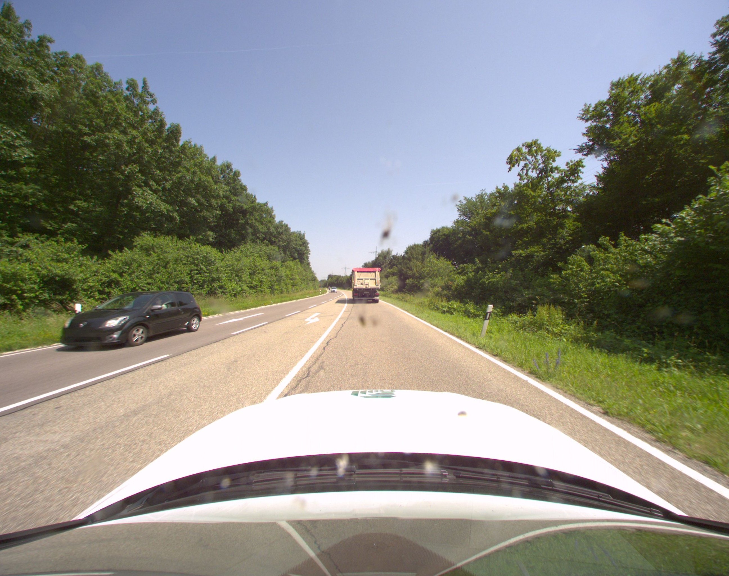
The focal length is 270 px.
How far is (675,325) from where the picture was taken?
23.1 feet

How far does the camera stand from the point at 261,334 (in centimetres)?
892

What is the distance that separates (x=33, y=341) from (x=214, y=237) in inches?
1382

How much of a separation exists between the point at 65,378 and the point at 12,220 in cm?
2744

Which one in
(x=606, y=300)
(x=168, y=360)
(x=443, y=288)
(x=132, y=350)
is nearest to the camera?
(x=168, y=360)

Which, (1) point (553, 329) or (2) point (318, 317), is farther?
(2) point (318, 317)

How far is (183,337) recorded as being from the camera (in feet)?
27.9

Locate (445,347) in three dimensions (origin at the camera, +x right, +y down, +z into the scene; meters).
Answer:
(1.91, 1.52, 6.83)

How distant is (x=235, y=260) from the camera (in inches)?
1094

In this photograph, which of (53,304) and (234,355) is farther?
(53,304)

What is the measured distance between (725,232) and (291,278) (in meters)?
53.2

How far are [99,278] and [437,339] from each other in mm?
17099

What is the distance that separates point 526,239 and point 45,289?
96.2 feet

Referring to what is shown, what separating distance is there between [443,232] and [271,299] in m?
40.7

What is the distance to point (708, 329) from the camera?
6.44m

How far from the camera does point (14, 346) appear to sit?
7.09 m

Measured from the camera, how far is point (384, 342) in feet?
24.8

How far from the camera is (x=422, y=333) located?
349 inches

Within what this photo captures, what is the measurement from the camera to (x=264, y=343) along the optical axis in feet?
24.5

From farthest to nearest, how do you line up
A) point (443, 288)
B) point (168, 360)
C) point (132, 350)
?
1. point (443, 288)
2. point (132, 350)
3. point (168, 360)

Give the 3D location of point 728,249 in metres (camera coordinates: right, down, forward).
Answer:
(7.46, -0.76, 5.67)

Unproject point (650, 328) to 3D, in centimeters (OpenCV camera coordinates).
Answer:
(782, 115, 761)

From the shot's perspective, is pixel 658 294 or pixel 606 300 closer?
pixel 658 294
